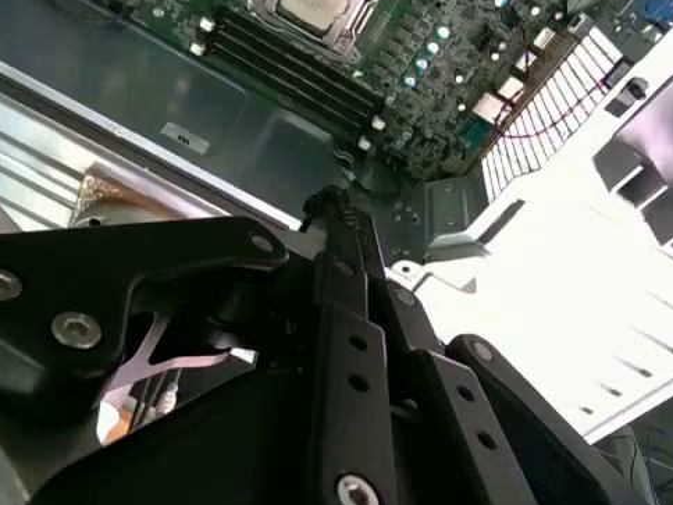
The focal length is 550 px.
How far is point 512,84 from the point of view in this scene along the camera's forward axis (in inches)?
16.85

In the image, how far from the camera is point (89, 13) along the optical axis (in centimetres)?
43.4

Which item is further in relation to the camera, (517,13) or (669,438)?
(669,438)

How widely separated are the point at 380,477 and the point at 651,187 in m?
0.491

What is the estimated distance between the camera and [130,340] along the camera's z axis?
0.095 metres

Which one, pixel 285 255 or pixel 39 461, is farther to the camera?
pixel 285 255

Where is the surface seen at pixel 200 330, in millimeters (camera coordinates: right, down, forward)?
(-27, 16, 109)

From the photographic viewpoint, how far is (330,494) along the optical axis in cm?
6.2

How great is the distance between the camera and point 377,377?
87 mm

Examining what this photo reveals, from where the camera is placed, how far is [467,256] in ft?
1.181

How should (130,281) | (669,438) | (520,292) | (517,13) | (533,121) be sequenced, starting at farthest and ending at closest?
(669,438) > (520,292) > (517,13) > (533,121) > (130,281)

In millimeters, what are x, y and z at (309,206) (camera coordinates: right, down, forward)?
(-9, -14, 170)

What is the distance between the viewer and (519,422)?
10.8cm

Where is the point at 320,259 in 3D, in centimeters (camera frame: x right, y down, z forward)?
(-0.4, 0.2, 12.2)

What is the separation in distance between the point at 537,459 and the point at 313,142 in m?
0.396

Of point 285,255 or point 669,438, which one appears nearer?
point 285,255

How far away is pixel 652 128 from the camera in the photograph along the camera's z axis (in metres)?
0.453

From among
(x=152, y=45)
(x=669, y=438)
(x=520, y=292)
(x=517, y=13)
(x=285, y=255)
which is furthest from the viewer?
(x=669, y=438)

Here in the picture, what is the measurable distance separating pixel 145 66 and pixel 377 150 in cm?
20.5

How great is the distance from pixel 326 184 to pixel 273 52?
11.9cm

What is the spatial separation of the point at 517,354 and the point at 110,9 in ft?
1.662

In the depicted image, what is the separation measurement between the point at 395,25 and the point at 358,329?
0.371m

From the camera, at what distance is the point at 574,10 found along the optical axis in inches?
15.39
